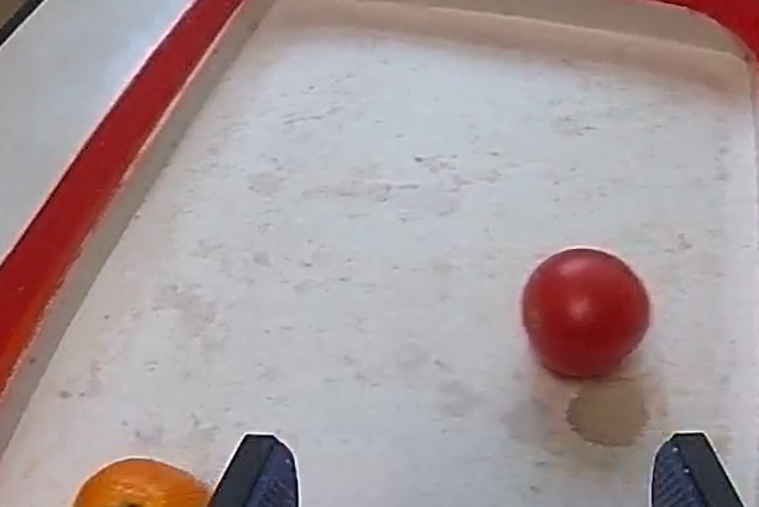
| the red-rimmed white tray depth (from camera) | 237 millimetres |
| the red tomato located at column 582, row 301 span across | 31 millimetres |
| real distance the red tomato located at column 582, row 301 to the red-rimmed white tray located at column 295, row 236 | 91 millimetres |
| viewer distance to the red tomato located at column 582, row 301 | 194 millimetres |
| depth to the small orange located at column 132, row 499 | 151 millimetres |
